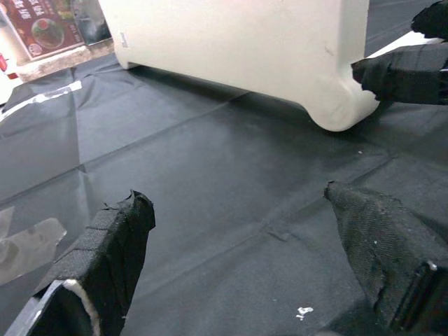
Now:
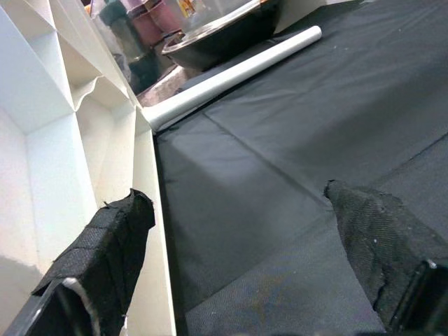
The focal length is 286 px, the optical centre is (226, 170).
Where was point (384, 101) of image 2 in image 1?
hidden
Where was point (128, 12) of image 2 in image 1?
out of view
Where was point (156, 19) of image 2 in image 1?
out of view
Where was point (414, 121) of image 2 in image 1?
hidden
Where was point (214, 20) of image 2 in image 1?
out of view
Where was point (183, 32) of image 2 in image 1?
out of view
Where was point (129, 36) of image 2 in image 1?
out of view
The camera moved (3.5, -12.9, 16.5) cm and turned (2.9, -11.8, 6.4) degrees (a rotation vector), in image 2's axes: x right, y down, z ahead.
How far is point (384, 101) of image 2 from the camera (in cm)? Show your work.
Match in image 1: hidden, so can't triangulate
Estimated depth: about 31.1 cm
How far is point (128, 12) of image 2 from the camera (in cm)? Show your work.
Match in image 1: out of view, so can't triangulate
Estimated depth: about 94.5 cm
